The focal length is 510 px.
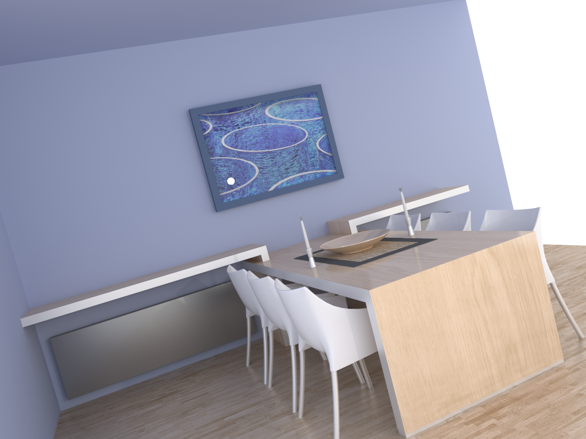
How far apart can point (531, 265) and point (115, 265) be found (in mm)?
3081

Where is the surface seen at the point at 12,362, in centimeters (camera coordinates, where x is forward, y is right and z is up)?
(295, -163, -83)

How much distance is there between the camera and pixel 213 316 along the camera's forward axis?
432 centimetres

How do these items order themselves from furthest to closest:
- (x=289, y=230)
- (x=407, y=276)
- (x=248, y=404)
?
(x=289, y=230)
(x=248, y=404)
(x=407, y=276)

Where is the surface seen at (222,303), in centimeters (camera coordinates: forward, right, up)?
(434, -60, -72)

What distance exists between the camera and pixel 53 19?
3318 millimetres

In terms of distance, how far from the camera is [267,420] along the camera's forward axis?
289 cm

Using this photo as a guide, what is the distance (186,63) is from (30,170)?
1538 millimetres

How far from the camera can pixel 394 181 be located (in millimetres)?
5038

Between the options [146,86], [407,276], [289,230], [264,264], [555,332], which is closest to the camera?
[407,276]

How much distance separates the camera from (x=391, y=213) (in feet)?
14.7

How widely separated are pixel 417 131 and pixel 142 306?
3123mm

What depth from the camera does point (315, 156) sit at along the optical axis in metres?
4.68

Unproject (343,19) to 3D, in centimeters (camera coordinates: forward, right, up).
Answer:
(488, 49, 193)

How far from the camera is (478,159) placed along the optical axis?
5.39 metres

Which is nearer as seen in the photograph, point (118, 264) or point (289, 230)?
point (118, 264)

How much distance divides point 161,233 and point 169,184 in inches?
16.4

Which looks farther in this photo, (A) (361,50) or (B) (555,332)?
(A) (361,50)

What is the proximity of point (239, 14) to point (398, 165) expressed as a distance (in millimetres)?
2088

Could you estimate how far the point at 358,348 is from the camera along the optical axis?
244 cm

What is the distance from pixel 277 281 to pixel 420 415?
0.97m

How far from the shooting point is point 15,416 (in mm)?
2700
